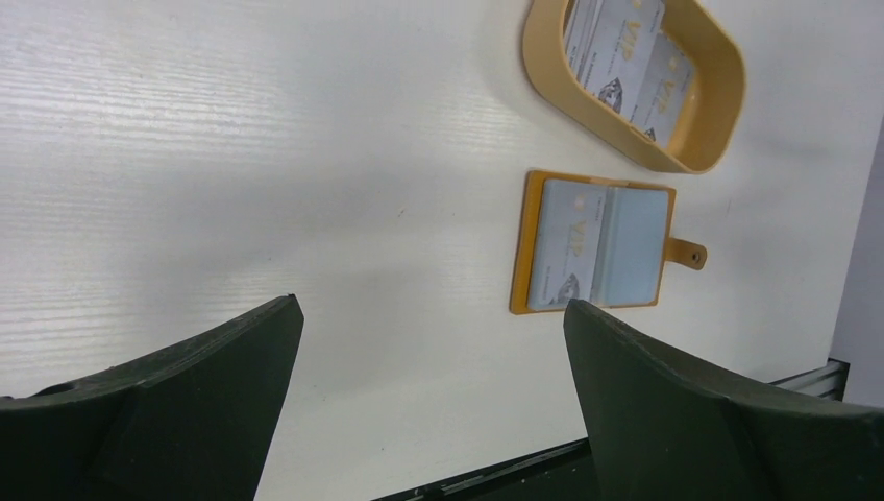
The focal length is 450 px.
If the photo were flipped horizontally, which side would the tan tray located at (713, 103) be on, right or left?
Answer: left
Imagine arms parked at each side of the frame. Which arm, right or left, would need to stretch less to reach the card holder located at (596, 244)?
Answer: right
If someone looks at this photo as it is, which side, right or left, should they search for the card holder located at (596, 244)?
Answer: right
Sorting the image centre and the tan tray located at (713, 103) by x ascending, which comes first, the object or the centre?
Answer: the centre
